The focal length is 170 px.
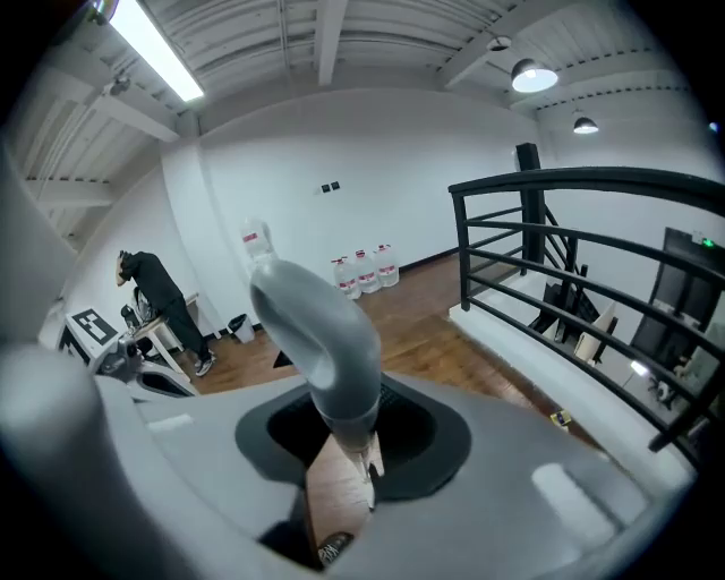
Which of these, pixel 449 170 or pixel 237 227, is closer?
pixel 237 227

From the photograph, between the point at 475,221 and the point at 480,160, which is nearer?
the point at 475,221

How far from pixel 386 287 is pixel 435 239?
3.660 ft

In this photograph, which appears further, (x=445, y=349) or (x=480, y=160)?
(x=480, y=160)

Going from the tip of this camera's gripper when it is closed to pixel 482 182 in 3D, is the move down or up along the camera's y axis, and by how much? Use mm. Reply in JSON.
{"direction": "up", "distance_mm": 572}

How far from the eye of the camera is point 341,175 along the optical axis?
1.871 meters

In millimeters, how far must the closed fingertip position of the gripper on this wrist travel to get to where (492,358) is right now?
1177

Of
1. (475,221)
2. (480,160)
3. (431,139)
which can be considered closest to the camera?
(475,221)

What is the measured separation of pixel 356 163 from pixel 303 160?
2.116ft

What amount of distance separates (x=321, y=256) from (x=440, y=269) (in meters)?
1.612

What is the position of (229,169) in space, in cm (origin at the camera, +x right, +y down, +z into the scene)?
(-154.3, -139.3, 153.0)

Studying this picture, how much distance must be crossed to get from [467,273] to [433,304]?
571 millimetres

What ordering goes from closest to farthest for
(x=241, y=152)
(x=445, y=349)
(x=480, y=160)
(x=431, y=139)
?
(x=445, y=349) < (x=241, y=152) < (x=431, y=139) < (x=480, y=160)

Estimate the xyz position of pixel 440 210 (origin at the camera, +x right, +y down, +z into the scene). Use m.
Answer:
(1.223, -1.123, 2.296)

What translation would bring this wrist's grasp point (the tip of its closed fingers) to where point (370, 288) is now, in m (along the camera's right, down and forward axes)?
(0.170, -0.015, 2.065)

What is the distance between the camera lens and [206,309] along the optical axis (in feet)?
6.296

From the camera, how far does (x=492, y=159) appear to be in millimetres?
2162

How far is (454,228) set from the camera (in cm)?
246.2

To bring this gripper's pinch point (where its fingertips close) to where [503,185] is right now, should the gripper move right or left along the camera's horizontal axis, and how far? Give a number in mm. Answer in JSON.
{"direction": "right", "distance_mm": 674}

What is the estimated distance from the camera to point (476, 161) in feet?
6.973

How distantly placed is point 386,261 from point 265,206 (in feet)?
5.347

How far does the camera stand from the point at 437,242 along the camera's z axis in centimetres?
247.8

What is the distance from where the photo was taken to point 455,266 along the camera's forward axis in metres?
2.143

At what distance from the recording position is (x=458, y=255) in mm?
2509

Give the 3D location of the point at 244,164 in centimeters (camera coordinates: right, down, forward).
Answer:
(-135.4, -143.4, 156.2)

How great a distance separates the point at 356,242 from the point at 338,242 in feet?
0.769

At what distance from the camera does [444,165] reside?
2067 millimetres
